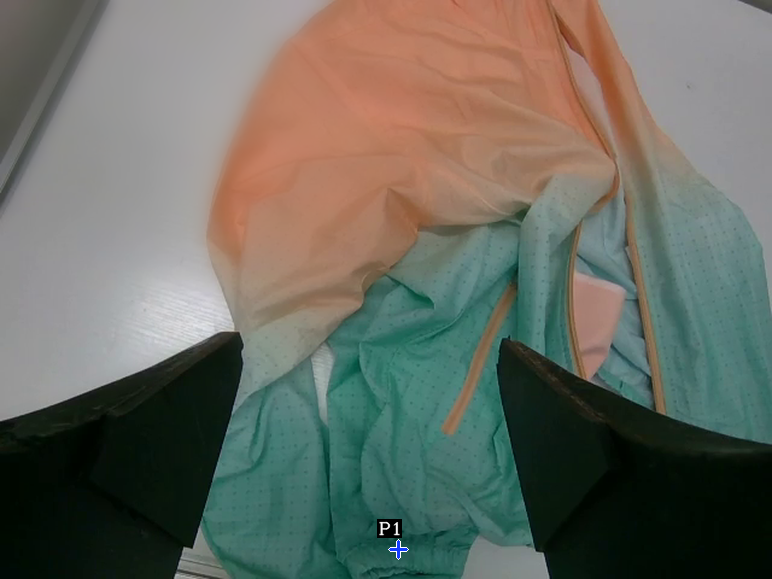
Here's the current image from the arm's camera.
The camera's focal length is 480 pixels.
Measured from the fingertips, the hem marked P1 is 0.25 m away.
